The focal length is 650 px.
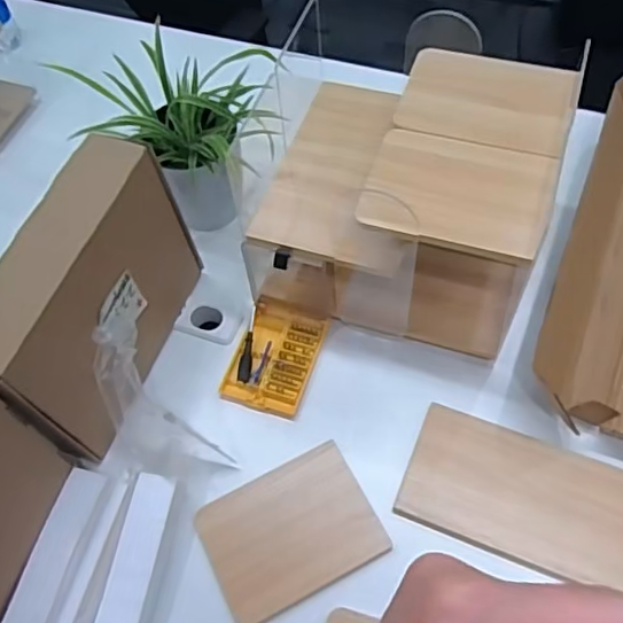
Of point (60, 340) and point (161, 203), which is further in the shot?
point (161, 203)

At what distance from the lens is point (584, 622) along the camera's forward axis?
17.7 centimetres

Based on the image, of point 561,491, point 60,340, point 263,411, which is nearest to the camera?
point 60,340

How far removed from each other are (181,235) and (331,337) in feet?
0.816

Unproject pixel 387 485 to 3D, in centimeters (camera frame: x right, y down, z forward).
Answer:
(9.4, 21.7, 79.9)

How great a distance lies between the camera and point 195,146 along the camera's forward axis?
0.898 metres

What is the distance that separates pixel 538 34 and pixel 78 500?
4.514 feet

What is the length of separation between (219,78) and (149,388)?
0.449 m

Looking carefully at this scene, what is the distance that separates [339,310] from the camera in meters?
0.904

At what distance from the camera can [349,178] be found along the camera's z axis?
85.0cm

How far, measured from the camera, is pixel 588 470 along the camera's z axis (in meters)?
0.774

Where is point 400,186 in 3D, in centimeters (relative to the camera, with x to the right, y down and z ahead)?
(10.5, -14.6, 76.1)

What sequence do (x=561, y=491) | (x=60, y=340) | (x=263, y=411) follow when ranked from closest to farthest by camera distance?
(x=60, y=340) → (x=561, y=491) → (x=263, y=411)

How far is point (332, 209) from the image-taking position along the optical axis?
2.651ft

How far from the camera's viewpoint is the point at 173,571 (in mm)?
769

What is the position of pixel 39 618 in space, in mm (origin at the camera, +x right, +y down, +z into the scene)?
(-305, 344, 715)

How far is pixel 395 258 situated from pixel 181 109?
378 millimetres

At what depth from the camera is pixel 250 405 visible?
0.872m

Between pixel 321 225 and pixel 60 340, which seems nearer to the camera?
pixel 60 340

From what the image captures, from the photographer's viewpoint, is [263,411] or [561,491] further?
[263,411]

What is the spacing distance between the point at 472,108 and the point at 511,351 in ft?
1.057

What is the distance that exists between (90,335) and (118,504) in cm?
20.4

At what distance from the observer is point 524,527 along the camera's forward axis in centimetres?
75.2
